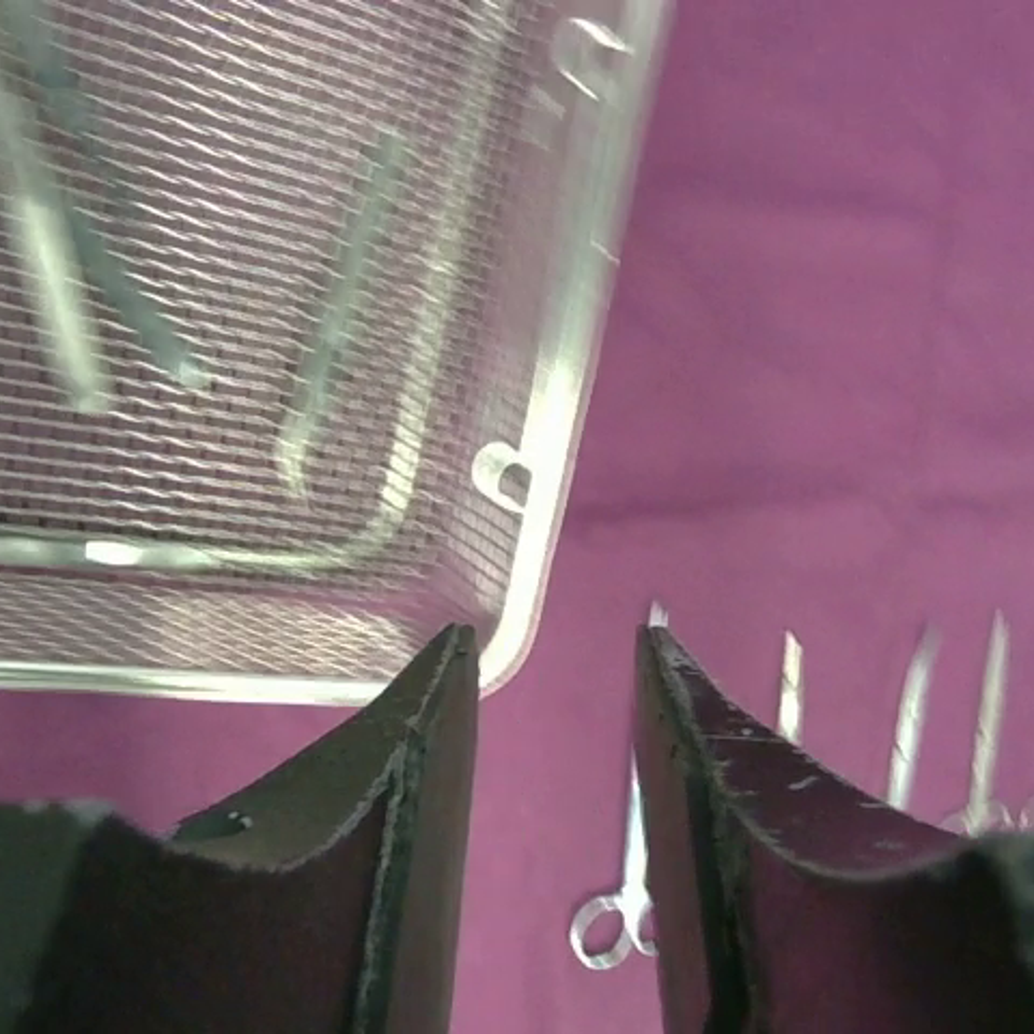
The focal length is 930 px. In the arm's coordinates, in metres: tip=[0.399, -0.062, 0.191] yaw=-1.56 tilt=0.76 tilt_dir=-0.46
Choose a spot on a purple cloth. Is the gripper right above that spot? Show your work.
Purple cloth: at (1030, 354)
Where the gripper would land: (347, 479)
Gap right in the image ≈ 0.304 m
Gap up in the image ≈ 0.037 m
Image right, in the arm's axes = (cos(yaw), sin(yaw)) = (cos(-1.56), sin(-1.56)) = (0.011, -1.000)
Image up, in the arm's axes = (-sin(yaw), cos(yaw)) = (1.000, 0.011)
Move = gap right × image right + gap up × image up = 0.304 × (0.011, -1.000) + 0.037 × (1.000, 0.011) = (0.040, -0.304) m
Goal = tip + move = (0.399, -0.062) + (0.040, -0.304) = (0.439, -0.366) m
Distance to move = √(0.040² + (-0.304)²) = 0.307 m
Lined up (within 0.02 m)? 0.307 ≥ 0.02, so no
